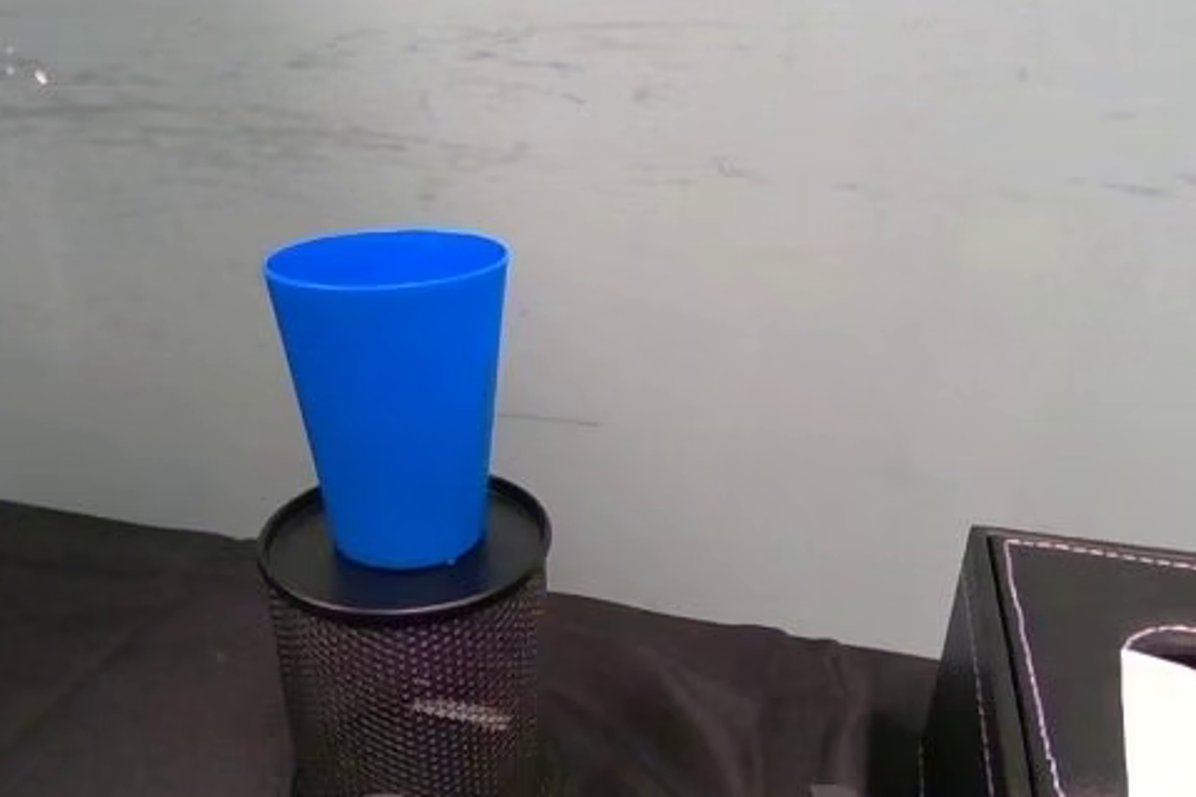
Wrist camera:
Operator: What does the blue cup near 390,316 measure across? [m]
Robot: 0.049m
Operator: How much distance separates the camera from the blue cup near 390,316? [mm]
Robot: 220mm
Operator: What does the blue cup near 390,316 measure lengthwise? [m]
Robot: 0.093m
